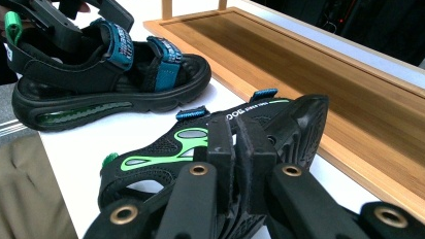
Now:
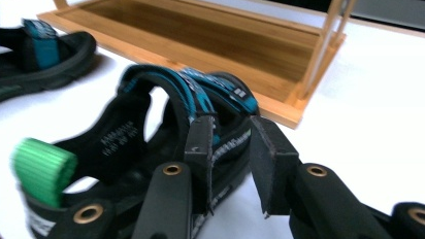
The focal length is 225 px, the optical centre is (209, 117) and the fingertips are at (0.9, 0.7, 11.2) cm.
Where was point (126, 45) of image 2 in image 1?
[233, 77]
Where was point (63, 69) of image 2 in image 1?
[174, 94]
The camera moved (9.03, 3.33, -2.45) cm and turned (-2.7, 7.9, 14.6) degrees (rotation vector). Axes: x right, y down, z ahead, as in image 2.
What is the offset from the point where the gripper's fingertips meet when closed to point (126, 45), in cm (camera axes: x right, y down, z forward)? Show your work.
Same point in image 1: (233, 77)
Lens distortion: small
Corrected for the turn = (233, 77) rotated by (2.7, -7.9, -14.6) degrees = (190, 65)
Shift in x = 190 - 126 = 64 px
Pixels from centre = 190 - 209 = -19 px
Depth = (focal length * move right - pixels from centre * move ahead) / shift = (225 * 9.03 - (-19) * (-2.45)) / 64 = (2031.75 - 46.55) / 64 = 1985.2 / 64 = 31.0 cm
Right of the camera = (x - centre x) * depth / focal length = (126 - 209) * 31.0 / 225 = -11.4 cm
Down from the camera = (y - centre y) * depth / focal length = (45 - 117) * 31.0 / 225 = -9.9 cm
From the fingertips = (right, down, depth) - fingertips = (-11.4, -9.9, 31.0) - (0.9, 0.7, 11.2) = (-12.3, -10.6, 19.8) cm
Between the fingers? no
